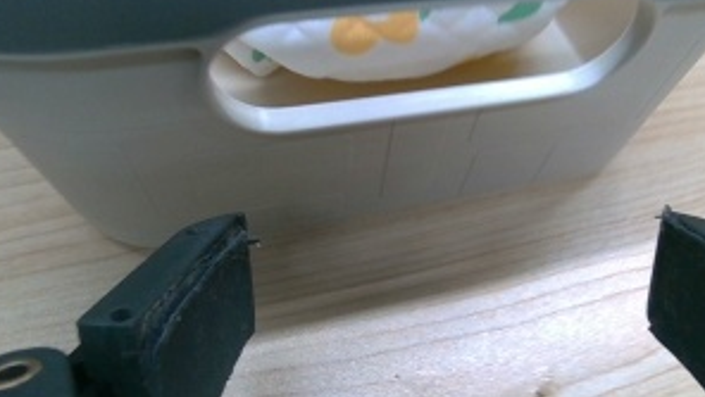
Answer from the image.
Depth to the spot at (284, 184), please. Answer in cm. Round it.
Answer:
13 centimetres
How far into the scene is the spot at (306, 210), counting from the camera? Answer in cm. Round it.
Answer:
14 centimetres
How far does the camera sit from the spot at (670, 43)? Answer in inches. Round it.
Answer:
4 inches
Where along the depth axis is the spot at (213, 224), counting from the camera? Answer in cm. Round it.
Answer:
9 centimetres
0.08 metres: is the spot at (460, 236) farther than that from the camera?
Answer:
yes
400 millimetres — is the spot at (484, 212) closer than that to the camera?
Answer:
yes
